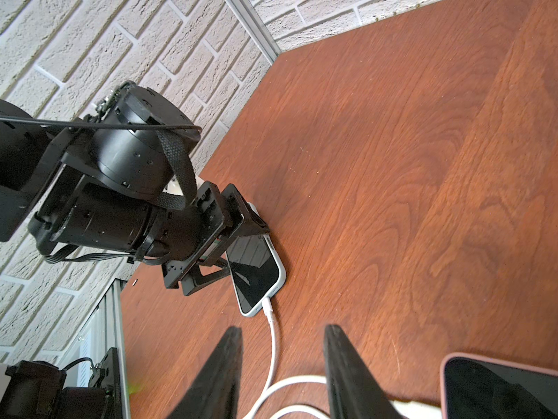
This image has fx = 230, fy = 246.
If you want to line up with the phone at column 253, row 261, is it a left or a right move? left
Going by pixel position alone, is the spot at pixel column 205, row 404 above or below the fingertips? below
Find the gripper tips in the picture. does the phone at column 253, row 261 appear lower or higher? higher
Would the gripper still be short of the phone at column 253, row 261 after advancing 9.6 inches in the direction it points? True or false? false
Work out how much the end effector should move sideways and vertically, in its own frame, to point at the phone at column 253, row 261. 1.7 inches left and 4.3 inches down
